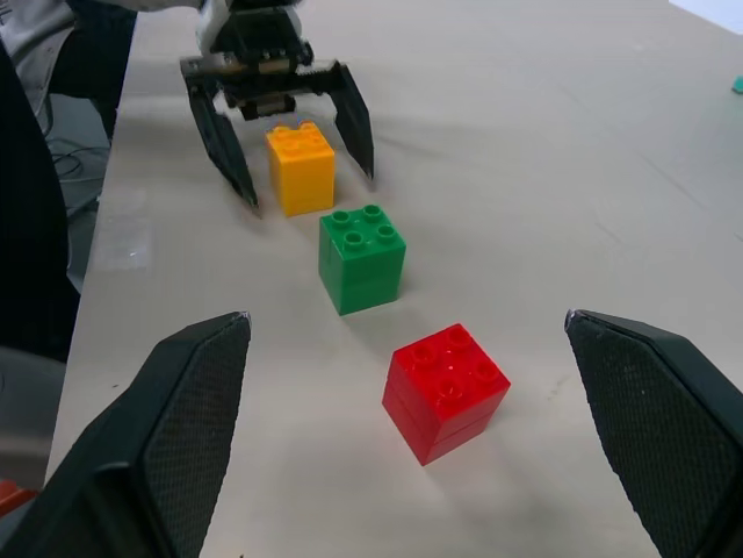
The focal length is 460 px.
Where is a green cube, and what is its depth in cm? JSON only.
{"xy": [362, 249], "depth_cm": 19.3}
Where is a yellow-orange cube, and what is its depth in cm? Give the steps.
Position in the image: (303, 157)
Opposite edges: (298, 128), (306, 212)
Size in the image = sqrt((306 - 298)^2 + (212 - 128)^2) = 84 px
True size: about 4.5 cm
Depth = focal length * true size / size in the image = 460 * 4.5 / 84 = 24.6 cm
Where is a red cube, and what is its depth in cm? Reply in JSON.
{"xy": [445, 390], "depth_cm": 14.8}
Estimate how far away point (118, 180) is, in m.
0.262
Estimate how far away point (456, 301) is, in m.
0.227
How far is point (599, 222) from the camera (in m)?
0.283
